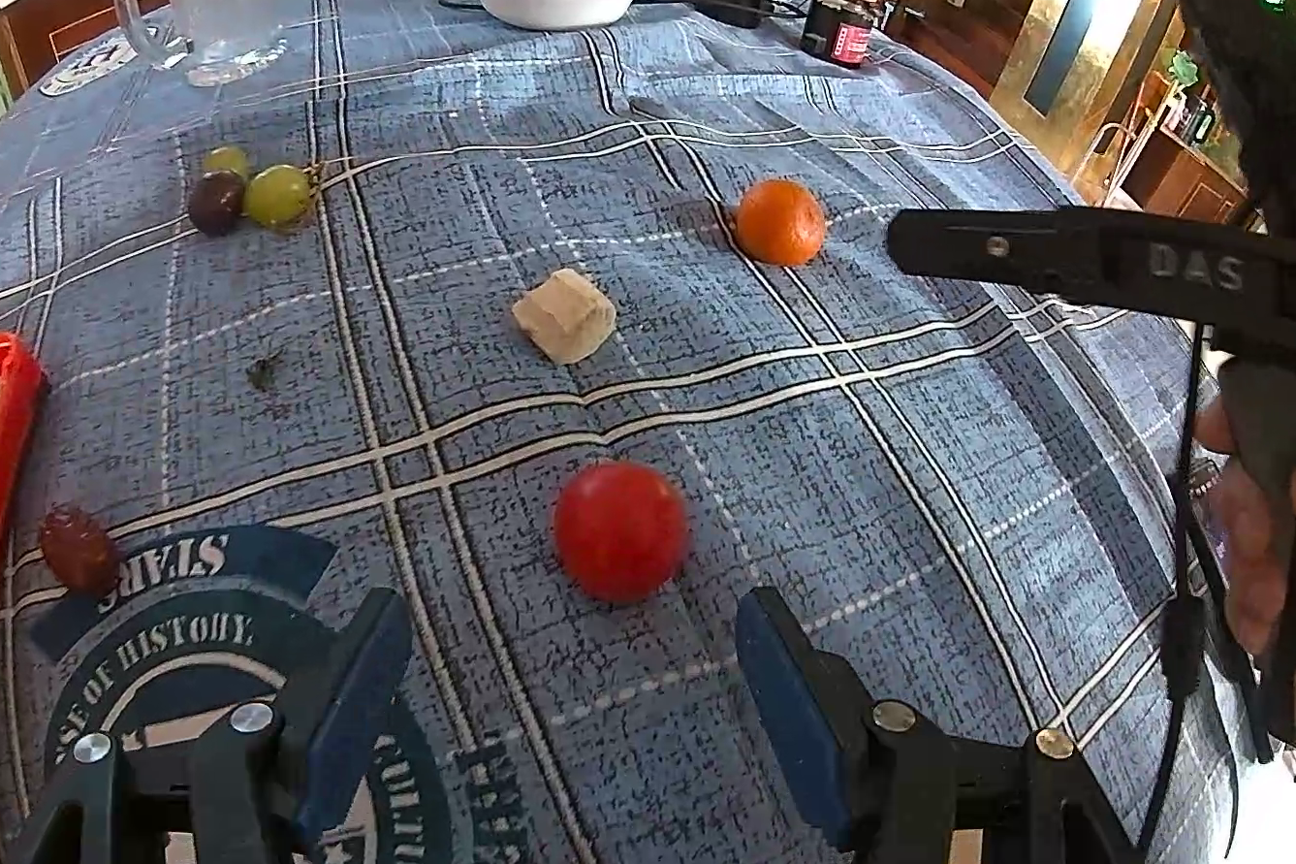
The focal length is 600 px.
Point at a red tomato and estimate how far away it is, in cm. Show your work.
Pixel: (618, 529)
Endpoints: (571, 476), (665, 582)
Span in the image = sqrt((665 - 571)**2 + (582 - 476)**2) = 142 px
Real span ~ 3.4 cm
Depth = focal length * real span / span in the image = 600 * 3.4 / 142 = 14.4 cm
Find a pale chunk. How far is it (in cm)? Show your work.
Pixel: (562, 313)
Endpoints: (538, 285), (597, 349)
Span in the image = sqrt((597 - 538)**2 + (349 - 285)**2) = 87 px
Real span ~ 2.7 cm
Depth = focal length * real span / span in the image = 600 * 2.7 / 87 = 18.6 cm
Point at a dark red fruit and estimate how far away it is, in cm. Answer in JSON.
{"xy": [78, 549], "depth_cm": 12.1}
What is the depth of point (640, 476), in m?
0.140
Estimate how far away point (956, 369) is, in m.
0.204
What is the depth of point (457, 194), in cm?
22.9
